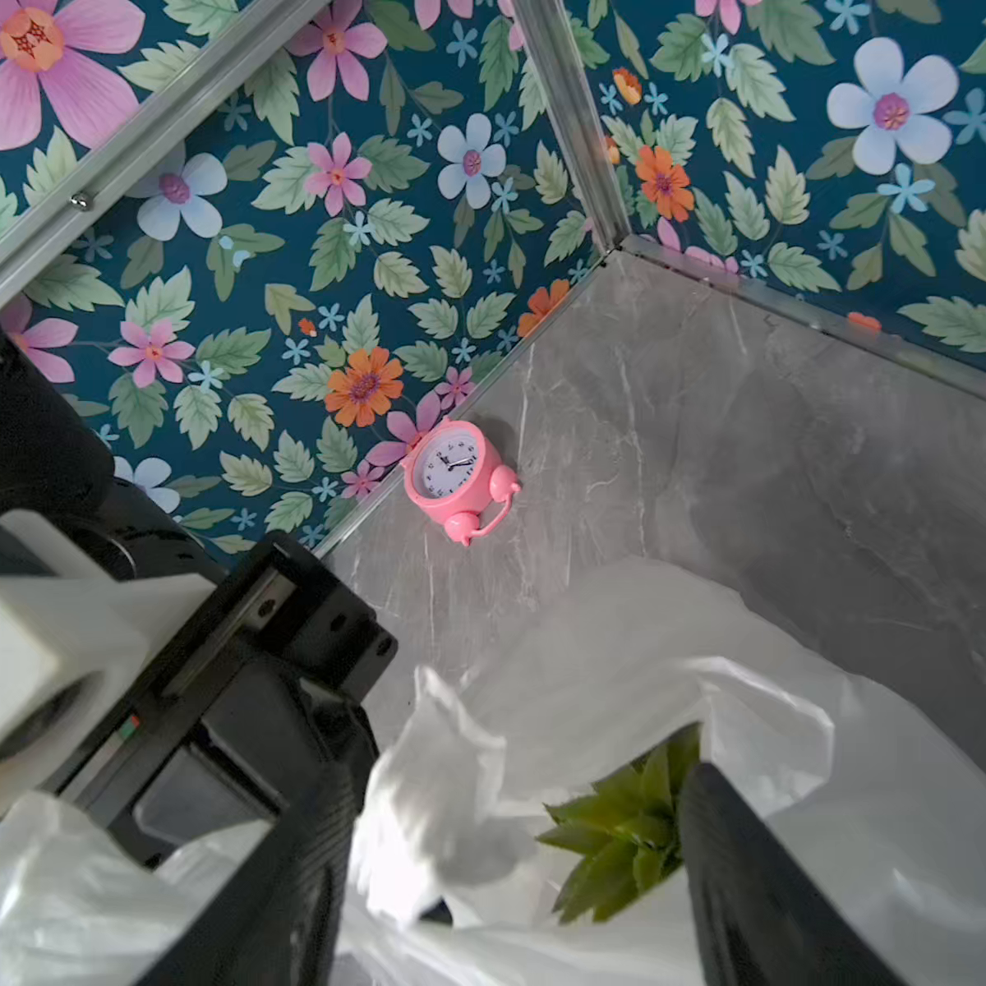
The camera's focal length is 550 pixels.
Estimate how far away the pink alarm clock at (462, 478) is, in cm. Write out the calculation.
Actual span ~ 9.6 cm
Endpoints: (427, 514), (493, 448)
Apparent span = sqrt((493 - 427)**2 + (514 - 448)**2) = 93 px
Distance from the camera = focal length * actual span / apparent span = 550 * 9.6 / 93 = 56.8 cm
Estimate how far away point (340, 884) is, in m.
0.098
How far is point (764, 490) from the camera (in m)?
0.481
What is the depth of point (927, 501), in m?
0.420
